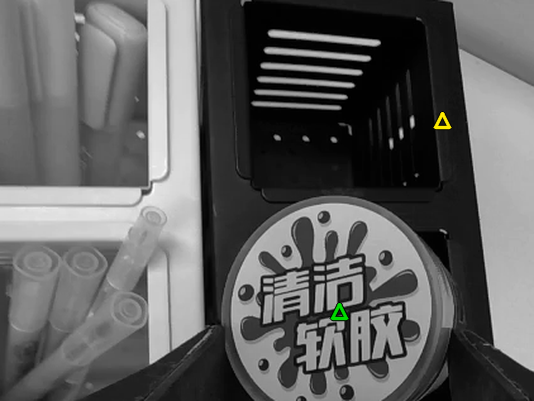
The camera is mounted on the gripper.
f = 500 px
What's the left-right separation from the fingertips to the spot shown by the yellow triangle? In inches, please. right 1.7 inches
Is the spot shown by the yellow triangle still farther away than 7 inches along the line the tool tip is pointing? nope
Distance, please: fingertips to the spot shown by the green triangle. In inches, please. 0.5 inches
